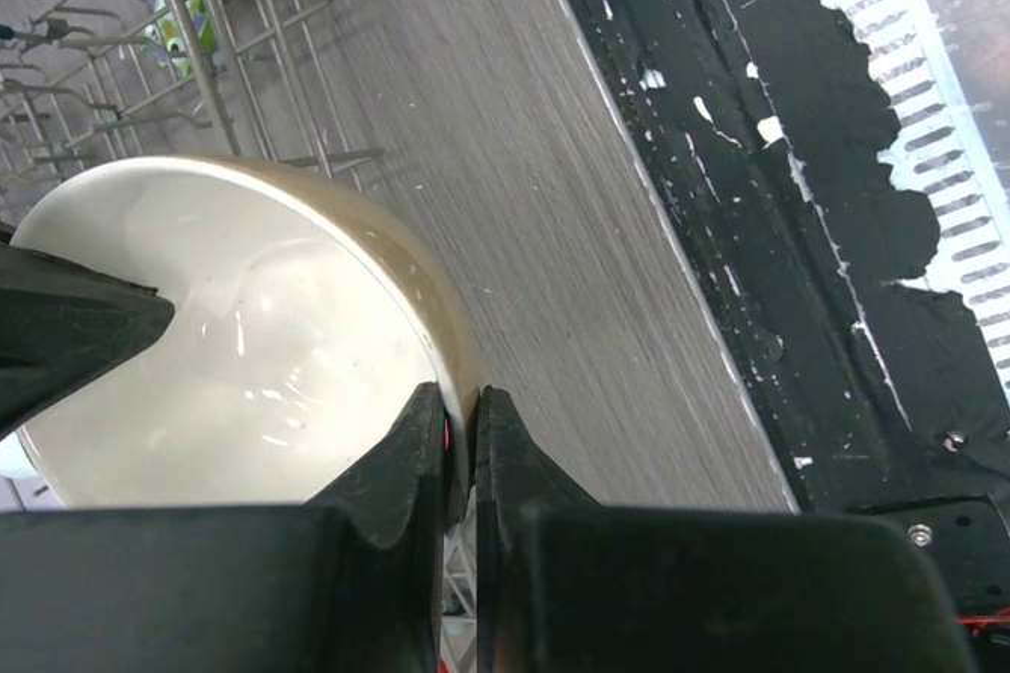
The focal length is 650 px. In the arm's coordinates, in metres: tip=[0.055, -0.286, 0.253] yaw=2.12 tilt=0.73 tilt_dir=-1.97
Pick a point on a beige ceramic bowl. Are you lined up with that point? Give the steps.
Beige ceramic bowl: at (234, 417)
Spot straight below the gripper: (666, 231)
Error right in the image: about -0.078 m
Error up in the image: about -0.026 m
Image right, in the arm's axes = (cos(yaw), sin(yaw)) = (cos(2.12), sin(2.12)) = (-0.522, 0.853)
Image up, in the arm's axes = (-sin(yaw), cos(yaw)) = (-0.853, -0.522)
Move = error right * image right + error up * image up = -0.078 * (-0.522, 0.853) + (-0.026) * (-0.853, -0.522) = (0.063, -0.053) m
New position = tip + move = (0.055, -0.286) + (0.063, -0.053) = (0.118, -0.339) m
Distance to move = sqrt(0.063^2 + (-0.053)^2) = 0.082 m
Lined up (within 0.02 m)? 0.082 >= 0.02, so no
